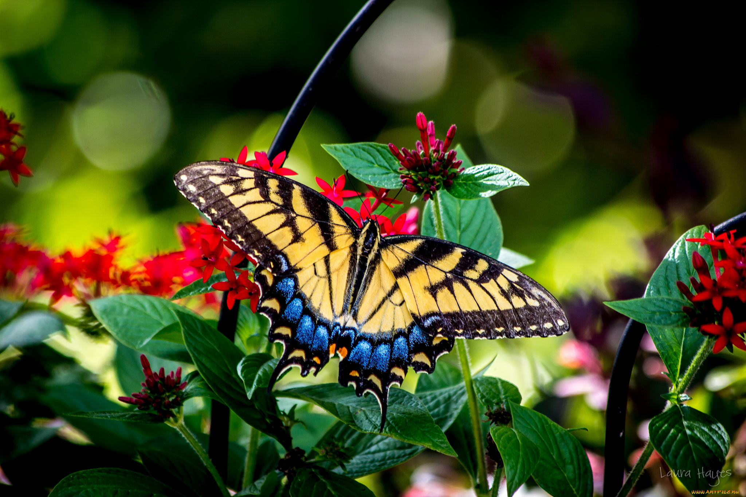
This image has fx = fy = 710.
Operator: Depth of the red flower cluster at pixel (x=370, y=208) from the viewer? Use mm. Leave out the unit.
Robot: 192
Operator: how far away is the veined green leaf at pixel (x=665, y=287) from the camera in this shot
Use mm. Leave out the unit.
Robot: 171
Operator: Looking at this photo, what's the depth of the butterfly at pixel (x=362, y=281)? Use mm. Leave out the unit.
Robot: 211
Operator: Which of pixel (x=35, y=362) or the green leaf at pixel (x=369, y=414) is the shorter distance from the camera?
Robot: green leaf at pixel (x=369, y=414)
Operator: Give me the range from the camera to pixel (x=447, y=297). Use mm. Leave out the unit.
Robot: 199
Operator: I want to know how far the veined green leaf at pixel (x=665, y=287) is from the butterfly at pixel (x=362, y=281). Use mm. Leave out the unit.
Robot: 83
